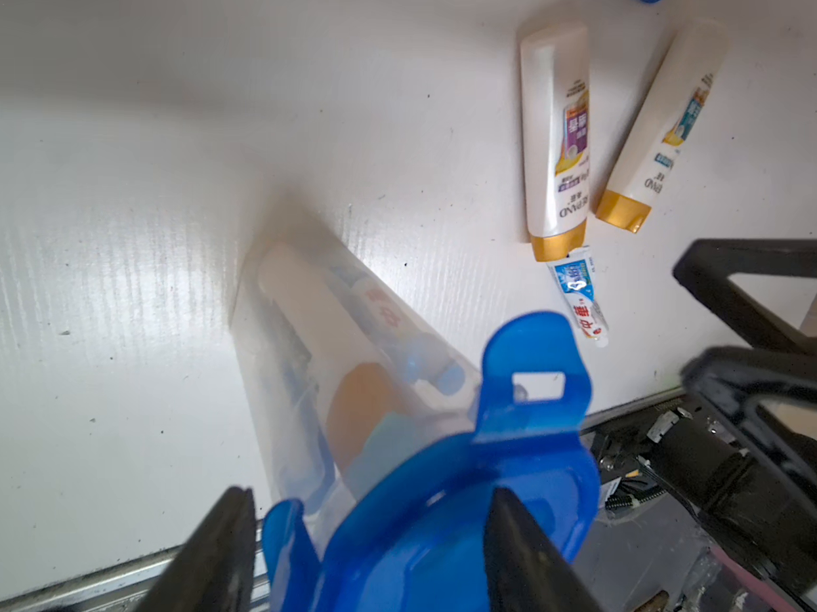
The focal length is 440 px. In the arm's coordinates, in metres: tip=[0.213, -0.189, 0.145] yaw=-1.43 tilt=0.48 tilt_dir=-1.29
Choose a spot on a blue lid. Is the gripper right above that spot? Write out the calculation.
Blue lid: at (394, 592)
Going straight down, the gripper lands at: (369, 510)
Error right in the picture ≈ 0.003 m
Error up in the picture ≈ -0.018 m
Picture right, in the arm's axes = (cos(yaw), sin(yaw)) = (cos(-1.43), sin(-1.43)) = (0.140, -0.990)
Picture up, in the arm's axes = (-sin(yaw), cos(yaw)) = (0.990, 0.140)
Move = error right × picture right + error up × picture up = 0.003 × (0.140, -0.990) + (-0.018) × (0.990, 0.140) = (-0.017, -0.005) m
Target = tip + move = (0.213, -0.189) + (-0.017, -0.005) = (0.196, -0.194) m
Distance to move = √((-0.017)² + (-0.005)²) = 0.018 m
Lined up (within 0.02 m)? 0.018 < 0.02, so yes
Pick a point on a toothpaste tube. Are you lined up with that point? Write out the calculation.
Toothpaste tube: at (574, 272)
Going straight down, the gripper lands at: (369, 510)
Error right in the picture ≈ 0.213 m
Error up in the picture ≈ -0.037 m, ignoring height (the point only appears above the landing spot because of the viewpoint)
Picture right, in the arm's axes = (cos(yaw), sin(yaw)) = (cos(-1.43), sin(-1.43)) = (0.140, -0.990)
Picture up, in the arm's axes = (-sin(yaw), cos(yaw)) = (0.990, 0.140)
Move = error right × picture right + error up × picture up = 0.213 × (0.140, -0.990) + (-0.037) × (0.990, 0.140) = (-0.007, -0.216) m
Target = tip + move = (0.213, -0.189) + (-0.007, -0.216) = (0.206, -0.405) m
Distance to move = √((-0.007)² + (-0.216)²) = 0.216 m
Lined up (within 0.02 m)? 0.216 ≥ 0.02, so no
